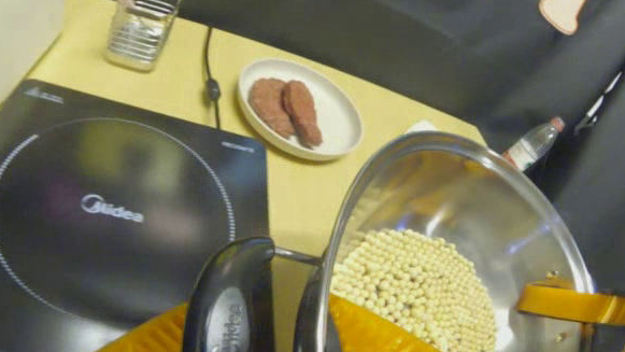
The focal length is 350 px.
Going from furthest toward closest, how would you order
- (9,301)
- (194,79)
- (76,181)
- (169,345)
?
(194,79) > (76,181) > (9,301) > (169,345)

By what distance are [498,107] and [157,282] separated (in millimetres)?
1048

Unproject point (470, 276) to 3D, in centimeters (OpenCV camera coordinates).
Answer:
(13.6, 10.0, 26.1)

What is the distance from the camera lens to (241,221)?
1.006 ft

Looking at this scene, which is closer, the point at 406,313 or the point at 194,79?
the point at 406,313

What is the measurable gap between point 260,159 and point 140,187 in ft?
0.454

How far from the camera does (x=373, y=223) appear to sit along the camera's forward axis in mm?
238

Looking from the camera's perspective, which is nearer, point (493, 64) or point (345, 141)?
point (345, 141)

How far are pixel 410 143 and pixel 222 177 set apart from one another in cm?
19.1

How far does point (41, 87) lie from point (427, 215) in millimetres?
397

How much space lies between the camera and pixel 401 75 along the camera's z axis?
79.9cm

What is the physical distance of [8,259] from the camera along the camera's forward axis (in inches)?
6.66

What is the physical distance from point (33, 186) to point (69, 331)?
0.446ft

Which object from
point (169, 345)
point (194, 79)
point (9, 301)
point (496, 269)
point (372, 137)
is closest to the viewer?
point (169, 345)

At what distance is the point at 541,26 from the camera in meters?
0.694

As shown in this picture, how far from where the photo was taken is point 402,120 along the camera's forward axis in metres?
0.730

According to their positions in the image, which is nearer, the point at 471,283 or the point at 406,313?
the point at 406,313

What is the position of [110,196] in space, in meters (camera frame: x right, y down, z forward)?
(-0.166, 0.024, 0.250)

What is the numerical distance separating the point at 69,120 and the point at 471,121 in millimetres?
1027

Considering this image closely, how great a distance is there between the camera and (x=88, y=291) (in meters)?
0.196

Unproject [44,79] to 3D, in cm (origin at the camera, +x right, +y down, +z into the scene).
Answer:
(-34.4, -13.2, 32.7)

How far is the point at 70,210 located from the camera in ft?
0.731

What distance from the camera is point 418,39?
2.333 ft
